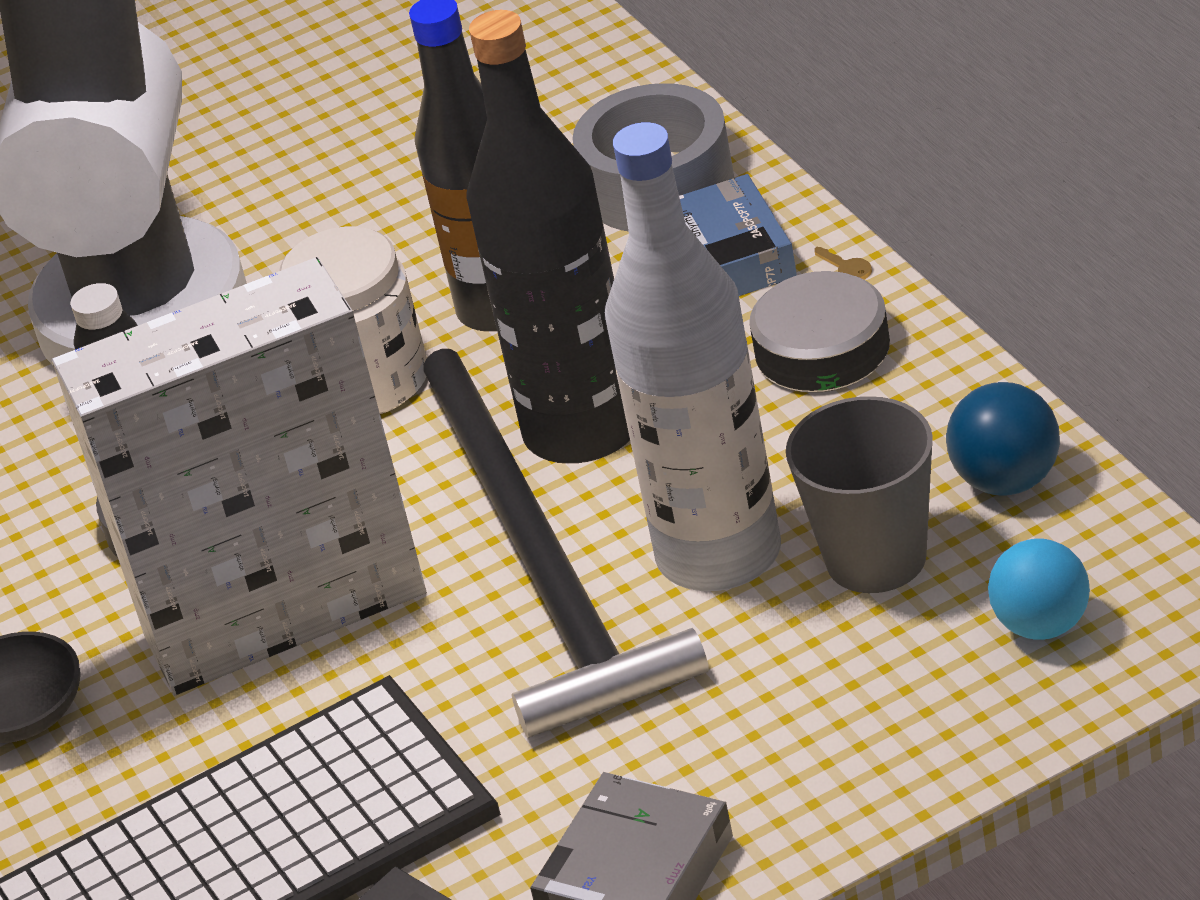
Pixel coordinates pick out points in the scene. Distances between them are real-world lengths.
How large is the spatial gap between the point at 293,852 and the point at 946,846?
0.358 metres

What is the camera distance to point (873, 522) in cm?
204.3

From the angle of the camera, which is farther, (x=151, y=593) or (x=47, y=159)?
(x=47, y=159)

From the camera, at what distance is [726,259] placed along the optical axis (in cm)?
230.5

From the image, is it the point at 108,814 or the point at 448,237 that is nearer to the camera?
the point at 108,814

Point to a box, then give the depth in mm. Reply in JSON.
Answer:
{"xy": [243, 473], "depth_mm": 2047}

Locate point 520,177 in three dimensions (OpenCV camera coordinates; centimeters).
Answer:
(-4.6, -15.8, 209.4)

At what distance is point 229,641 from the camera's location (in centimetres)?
211.3

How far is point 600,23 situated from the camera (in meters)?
2.585

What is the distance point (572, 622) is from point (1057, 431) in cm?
30.6

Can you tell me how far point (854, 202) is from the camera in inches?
148.14

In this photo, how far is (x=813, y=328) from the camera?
7.308 ft

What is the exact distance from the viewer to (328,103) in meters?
2.564

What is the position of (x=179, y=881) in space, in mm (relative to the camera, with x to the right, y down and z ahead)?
(-231, 237, 1981)

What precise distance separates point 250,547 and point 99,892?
22.2 centimetres

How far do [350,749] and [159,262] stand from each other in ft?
1.450

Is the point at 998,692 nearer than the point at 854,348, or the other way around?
the point at 998,692

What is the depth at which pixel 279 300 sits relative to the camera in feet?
6.659
